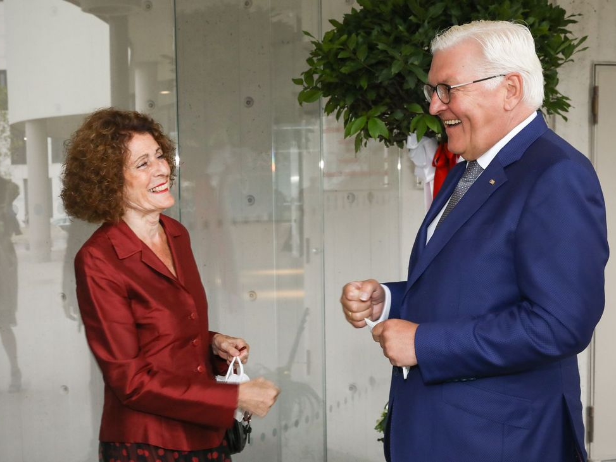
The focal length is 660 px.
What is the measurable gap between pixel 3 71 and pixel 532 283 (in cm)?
295

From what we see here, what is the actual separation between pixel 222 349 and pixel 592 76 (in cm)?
285

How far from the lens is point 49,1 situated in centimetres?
330

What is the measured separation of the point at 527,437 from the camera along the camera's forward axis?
1.47 metres

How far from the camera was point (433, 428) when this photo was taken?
1.56 m

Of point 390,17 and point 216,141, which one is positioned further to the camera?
point 216,141

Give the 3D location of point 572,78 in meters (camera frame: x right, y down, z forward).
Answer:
(1.52, -0.87, 3.79)

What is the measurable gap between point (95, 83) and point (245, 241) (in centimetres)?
111

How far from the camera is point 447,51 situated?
1616 mm

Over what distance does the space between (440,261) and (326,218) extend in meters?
2.12

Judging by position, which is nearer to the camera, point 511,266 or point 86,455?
point 511,266

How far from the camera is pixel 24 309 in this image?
3.38 meters

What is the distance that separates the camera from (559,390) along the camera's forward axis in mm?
1516

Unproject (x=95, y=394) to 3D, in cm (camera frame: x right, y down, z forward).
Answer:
(-110, 85, 342)

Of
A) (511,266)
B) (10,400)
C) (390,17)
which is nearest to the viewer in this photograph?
(511,266)

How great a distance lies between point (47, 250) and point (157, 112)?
2.99 feet

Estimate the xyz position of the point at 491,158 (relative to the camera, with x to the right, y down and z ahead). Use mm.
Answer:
(443, -175, 1591)

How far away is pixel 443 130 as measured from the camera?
249cm

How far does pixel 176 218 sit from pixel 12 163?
0.93 m

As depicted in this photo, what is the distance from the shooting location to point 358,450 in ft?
12.0

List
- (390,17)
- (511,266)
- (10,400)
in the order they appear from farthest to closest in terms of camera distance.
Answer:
(10,400)
(390,17)
(511,266)

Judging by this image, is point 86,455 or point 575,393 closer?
point 575,393

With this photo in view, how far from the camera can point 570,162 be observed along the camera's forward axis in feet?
4.52
